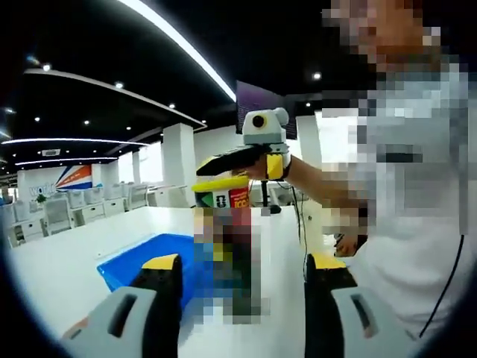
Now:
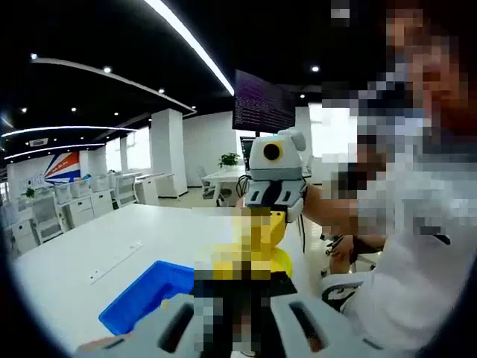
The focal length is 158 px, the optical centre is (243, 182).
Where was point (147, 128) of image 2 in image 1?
[159, 143]
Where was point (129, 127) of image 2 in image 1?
[141, 142]
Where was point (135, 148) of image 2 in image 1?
[147, 162]
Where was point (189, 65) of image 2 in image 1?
[197, 80]
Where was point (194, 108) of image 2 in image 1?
[204, 122]
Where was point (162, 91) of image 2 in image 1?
[173, 106]
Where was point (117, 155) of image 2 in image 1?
[129, 169]
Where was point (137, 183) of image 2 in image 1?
[149, 194]
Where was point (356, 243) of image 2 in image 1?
[360, 238]
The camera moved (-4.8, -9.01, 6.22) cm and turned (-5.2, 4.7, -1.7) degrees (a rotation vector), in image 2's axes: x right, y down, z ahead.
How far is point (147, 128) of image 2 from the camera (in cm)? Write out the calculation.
Match in image 1: (159, 143)
Lens distortion: too large to triangulate
Depth: about 452.2 cm
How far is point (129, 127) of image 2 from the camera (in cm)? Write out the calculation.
Match in image 1: (141, 142)
Lens distortion: too large to triangulate
Depth: about 442.2 cm
